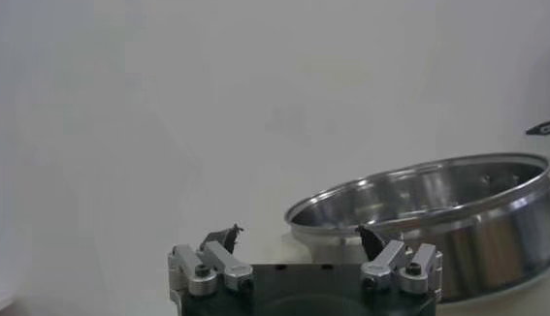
For this image, determine the depth of the spot at pixel column 275, row 166. Tell me briefly.
Answer: About 28.4 in from the camera.
For this image, determine the depth of the spot at pixel column 416, row 40. Tell me briefly.
Answer: About 28.9 in from the camera.
For this image, determine the depth of the spot at pixel column 536, row 73. Tell me briefly.
Answer: About 29.7 in from the camera.
For this image, determine the depth of the spot at pixel column 87, row 26. Tell me briefly.
Answer: About 26.6 in from the camera.
For this image, determine the depth of the spot at pixel column 501, row 314. Tell me briefly.
Answer: About 9.8 in from the camera.
